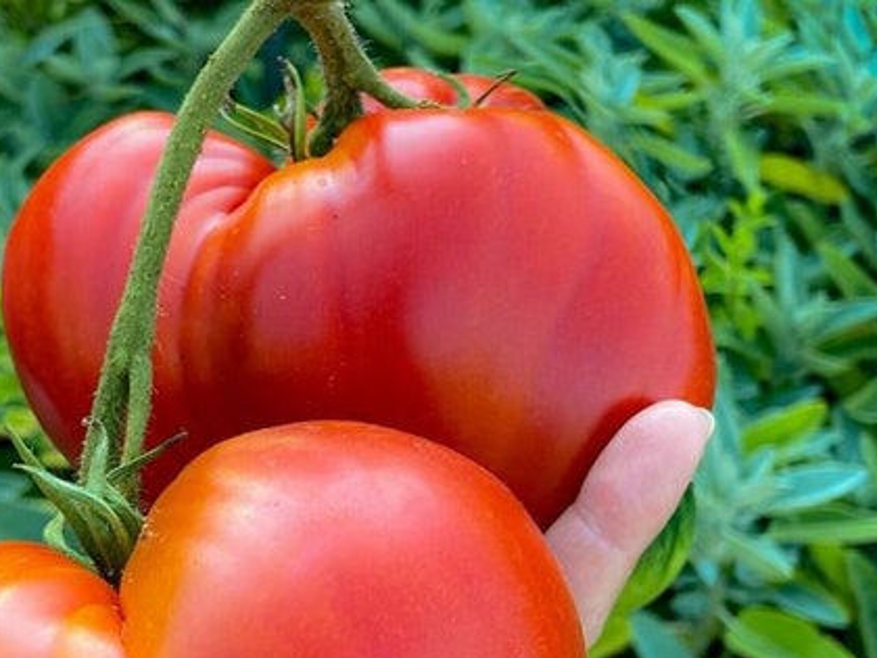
Prompt: How far is the ribbed tomato seen at <372, 285> from me, looking through this camera? Measure in centimeters.
Response: 42.8

Prompt: In this picture, how far from the camera is the spot at pixel <278, 464>? Measure in centimeters.
Response: 38.4

Prompt: Camera-to-spot at pixel <84, 512> range? Measure in centimeters.
Response: 38.7

Prompt: Compute the depth of the spot at pixel <312, 314> in camera coordinates. Measure in centimeters.
Response: 42.9

Prompt: Distance of the spot at pixel <550, 335> from the lens? Measure in centimeters.
Response: 43.1

